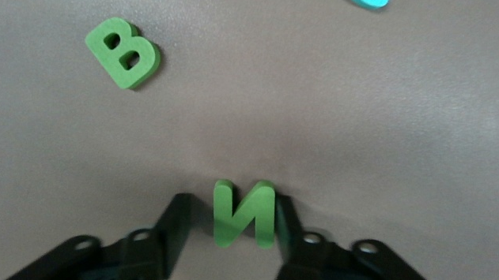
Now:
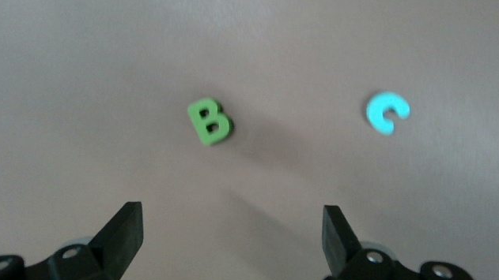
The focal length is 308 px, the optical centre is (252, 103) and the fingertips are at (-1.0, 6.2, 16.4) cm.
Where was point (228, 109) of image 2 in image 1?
[150, 30]
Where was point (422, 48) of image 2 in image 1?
out of view
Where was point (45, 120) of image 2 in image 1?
out of view
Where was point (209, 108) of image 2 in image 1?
[118, 32]
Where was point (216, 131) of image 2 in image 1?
[136, 64]
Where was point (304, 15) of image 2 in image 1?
out of view
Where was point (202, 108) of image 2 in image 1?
[108, 34]
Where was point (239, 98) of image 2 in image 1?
[164, 10]
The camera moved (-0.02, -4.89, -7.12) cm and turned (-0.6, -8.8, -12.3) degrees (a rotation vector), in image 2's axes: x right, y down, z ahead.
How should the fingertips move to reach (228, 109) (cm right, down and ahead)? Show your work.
Match in image 1: (150, 30)
Lens distortion: small
With the camera's turn undone = (150, 30) rotated by (0.6, 8.8, 12.3) degrees = (217, 15)
Parallax in y = 15 − 109 = -94 px
Pixels from centre = 15 − 103 = -88 px
Depth = (focal length × move down − pixels from centre × move ahead) ÷ parallax = (308 × (-4.89) − (-88) × (-7.12)) ÷ (-94) = (-1506.12 − 626.56) ÷ (-94) = -2132.68 ÷ (-94) = 22.7 cm
Right of the camera = (x − centre x) × depth ÷ focal length = (228 − 252) × 22.7 ÷ 308 = -1.8 cm
Down from the camera = (y − centre y) × depth ÷ focal length = (109 − 103) × 22.7 ÷ 308 = 0.4 cm
From the fingertips = (right, down, depth) − fingertips = (-1.8, 0.4, 22.7) − (-1.0, 6.2, 16.4) = (-0.8, -5.8, 6.3) cm
Between the fingers? no
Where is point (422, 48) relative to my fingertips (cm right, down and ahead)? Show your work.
Match in image 1: out of view, so can't triangulate
Depth ≈ 19.8 cm
Right of the camera ≈ 11.1 cm
Down from the camera ≈ -3.6 cm
From the fingertips = (right, down, depth) − fingertips = (11.1, -3.6, 19.8) − (-1.0, 6.2, 16.4) = (12.1, -9.8, 3.4) cm
Between the fingers? no
